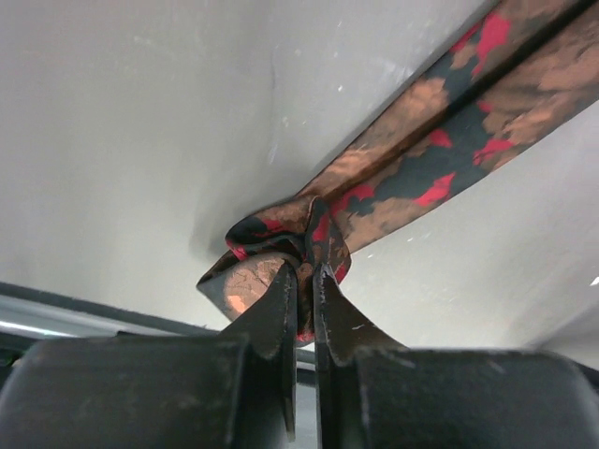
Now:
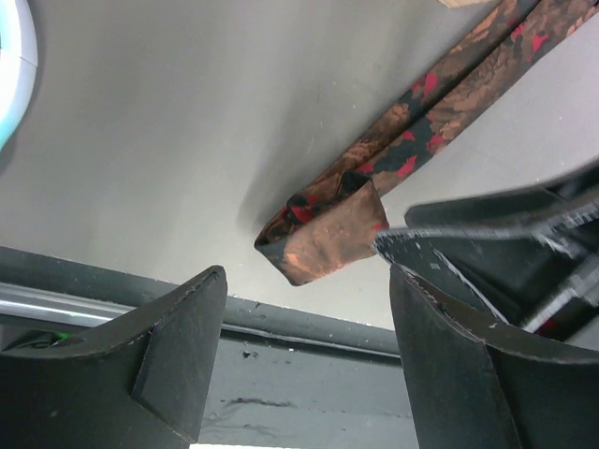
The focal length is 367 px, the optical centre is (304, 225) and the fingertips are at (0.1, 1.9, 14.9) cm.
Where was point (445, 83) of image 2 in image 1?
[529, 33]
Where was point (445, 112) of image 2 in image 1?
[518, 94]
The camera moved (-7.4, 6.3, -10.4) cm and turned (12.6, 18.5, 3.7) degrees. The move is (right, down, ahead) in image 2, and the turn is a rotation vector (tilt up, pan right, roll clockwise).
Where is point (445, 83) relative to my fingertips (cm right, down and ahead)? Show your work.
In image 1: (529, 33)
Lens distortion: small
With the camera's turn undone = (529, 33) rotated by (-12.6, -18.5, -3.7) degrees = (370, 135)
Parallax in x = 370 - 445 = -75 px
Pixels from centre = 370 - 304 = 66 px
Depth = (focal length * move right - pixels from centre * move ahead) / parallax = (367 * (-7.4) - 66 * (-10.4)) / (-75) = (-2715.8 - (-686.4)) / (-75) = -2029.4 / (-75) = 27.1 cm
Right of the camera ~ 10.6 cm
Down from the camera ~ -10.6 cm
From the fingertips = (right, down, depth) - fingertips = (10.6, -10.6, 27.1) - (0.1, 1.9, 14.9) = (10.5, -12.5, 12.2) cm
Would the fingertips close on that exact spot? no
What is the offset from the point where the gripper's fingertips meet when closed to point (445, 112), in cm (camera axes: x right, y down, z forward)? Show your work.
In image 1: (518, 94)
Lens distortion: small
With the camera's turn undone = (518, 94) rotated by (-12.6, -18.5, -3.7) degrees = (369, 182)
Parallax in x = 369 - 445 = -76 px
Pixels from centre = 369 - 304 = 65 px
Depth = (focal length * move right - pixels from centre * move ahead) / parallax = (367 * (-7.4) - 65 * (-10.4)) / (-76) = (-2715.8 - (-676)) / (-76) = -2039.8 / (-76) = 26.8 cm
Right of the camera = (x - centre x) * depth / focal length = (445 - 304) * 26.8 / 367 = 10.3 cm
Down from the camera = (y - centre y) * depth / focal length = (112 - 225) * 26.8 / 367 = -8.3 cm
From the fingertips = (right, down, depth) - fingertips = (10.3, -8.3, 26.8) - (0.1, 1.9, 14.9) = (10.2, -10.2, 11.9) cm
Would the fingertips close on that exact spot? no
